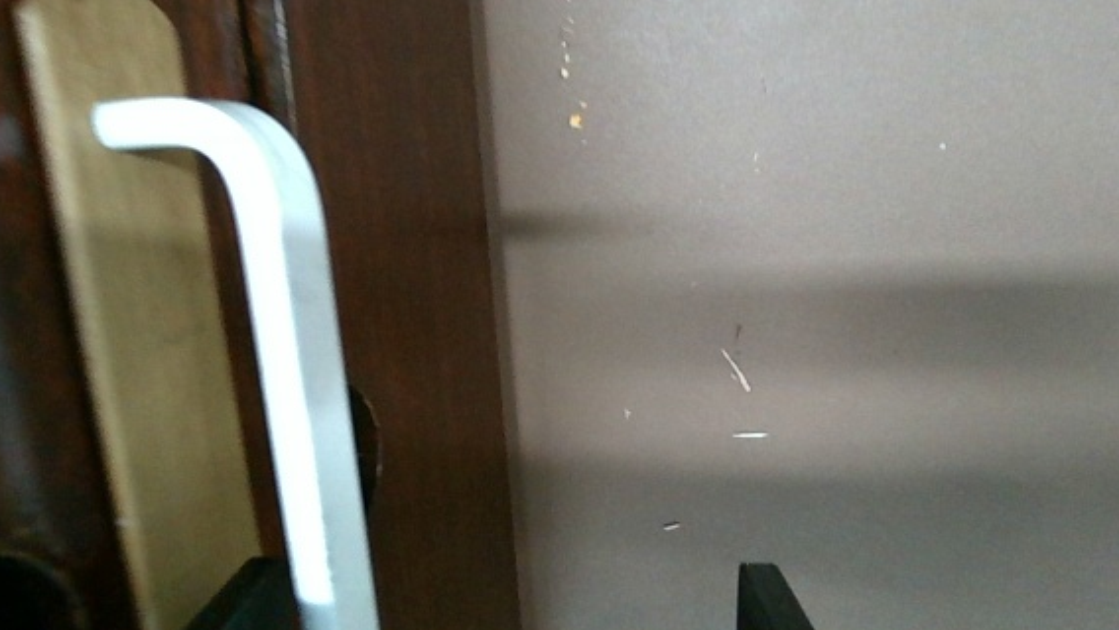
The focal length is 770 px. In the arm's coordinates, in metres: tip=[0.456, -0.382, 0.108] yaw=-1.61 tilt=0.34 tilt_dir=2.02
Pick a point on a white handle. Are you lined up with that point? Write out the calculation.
White handle: pixel (304, 438)
Going straight down, the gripper lands at: (633, 385)
Offset right in the image ~ -0.021 m
Offset up in the image ~ 0.047 m, after correcting for the viewing angle (in raw pixels, the point is below the landing spot)
Image right, in the arm's axes = (cos(yaw), sin(yaw)) = (cos(-1.61), sin(-1.61)) = (-0.039, -0.999)
Image up, in the arm's axes = (-sin(yaw), cos(yaw)) = (0.999, -0.039)
Move = offset right * image right + offset up * image up = -0.021 * (-0.039, -0.999) + 0.047 * (0.999, -0.039) = (0.048, 0.019) m
Goal = tip + move = (0.456, -0.382) + (0.048, 0.019) = (0.504, -0.363) m
Length of the move = sqrt(0.048**2 + 0.019**2) = 0.052 m
Lined up (within 0.02 m)? 0.052 >= 0.02, so no
